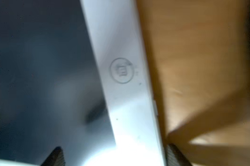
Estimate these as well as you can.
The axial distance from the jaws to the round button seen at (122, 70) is 1.6 centimetres.
